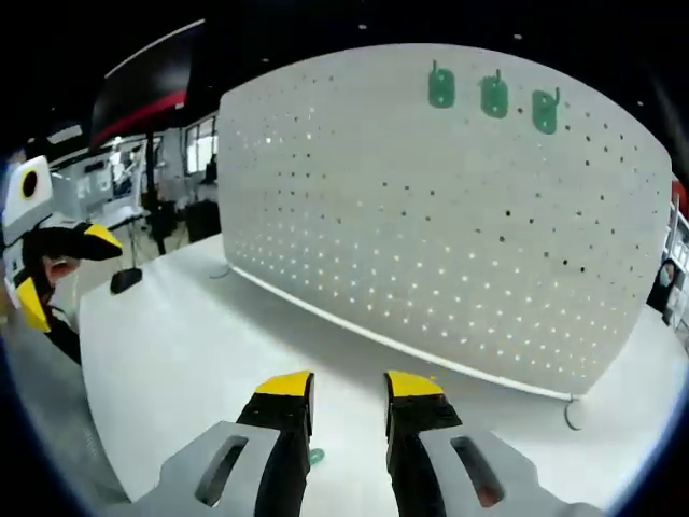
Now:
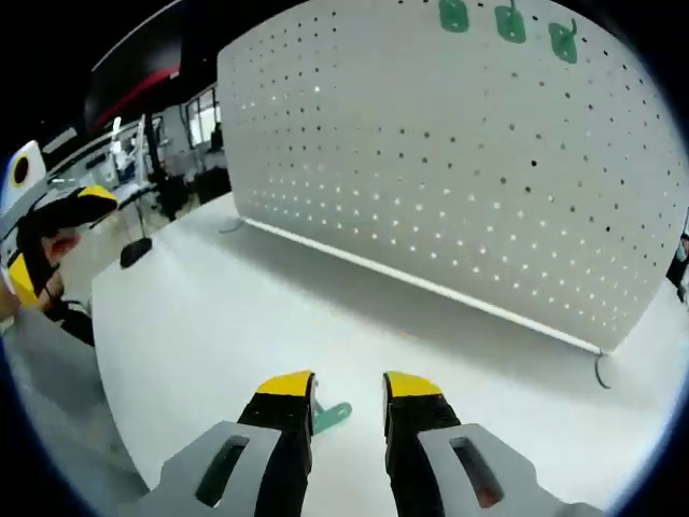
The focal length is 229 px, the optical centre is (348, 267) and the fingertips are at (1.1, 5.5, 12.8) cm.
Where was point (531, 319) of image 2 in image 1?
[500, 376]
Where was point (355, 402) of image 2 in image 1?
[326, 450]
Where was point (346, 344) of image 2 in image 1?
[320, 396]
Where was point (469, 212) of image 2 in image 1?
[441, 284]
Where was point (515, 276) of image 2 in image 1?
[482, 339]
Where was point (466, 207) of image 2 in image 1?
[438, 279]
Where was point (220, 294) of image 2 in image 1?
[206, 339]
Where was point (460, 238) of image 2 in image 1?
[431, 306]
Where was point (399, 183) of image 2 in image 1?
[377, 255]
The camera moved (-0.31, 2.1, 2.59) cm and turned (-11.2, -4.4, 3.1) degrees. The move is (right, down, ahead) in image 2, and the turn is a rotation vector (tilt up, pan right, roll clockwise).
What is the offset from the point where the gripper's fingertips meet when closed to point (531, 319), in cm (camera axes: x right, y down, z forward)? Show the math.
In image 1: (500, 376)
Lens distortion: too large to triangulate
Depth by eye: about 20.4 cm
Right of the camera: about 22.0 cm
Down from the camera: about 6.3 cm
Offset = (right, down, depth) - fingertips = (22.0, 6.3, 20.4) - (1.1, 5.5, 12.8) = (20.9, 0.8, 7.6) cm
Would closing now pinch that exact spot? no
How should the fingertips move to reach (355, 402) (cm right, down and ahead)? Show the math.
In image 1: (326, 450)
Lens distortion: too large to triangulate
Depth by eye: about 16.5 cm
Right of the camera: about 0.6 cm
Down from the camera: about 11.2 cm
Offset = (right, down, depth) - fingertips = (0.6, 11.2, 16.5) - (1.1, 5.5, 12.8) = (-0.5, 5.7, 3.7) cm
Would closing now pinch that exact spot? no
